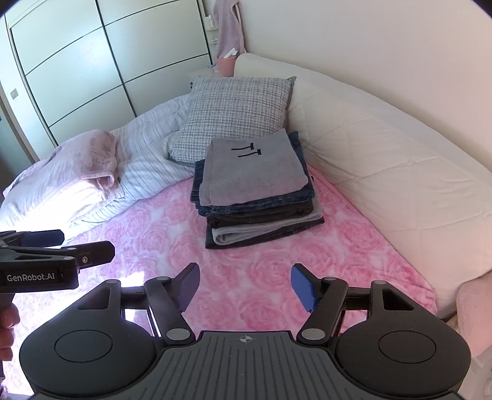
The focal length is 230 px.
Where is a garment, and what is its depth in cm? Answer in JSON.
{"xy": [279, 213], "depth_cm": 55.7}
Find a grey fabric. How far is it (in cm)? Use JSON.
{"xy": [226, 107], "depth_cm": 74.9}
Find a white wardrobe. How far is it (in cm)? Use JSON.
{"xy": [96, 63], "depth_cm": 136.4}
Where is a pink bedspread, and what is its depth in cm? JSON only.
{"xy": [245, 292], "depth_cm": 50.7}
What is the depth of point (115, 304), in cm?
6.6
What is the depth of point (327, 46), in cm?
67.8
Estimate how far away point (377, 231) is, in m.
0.534
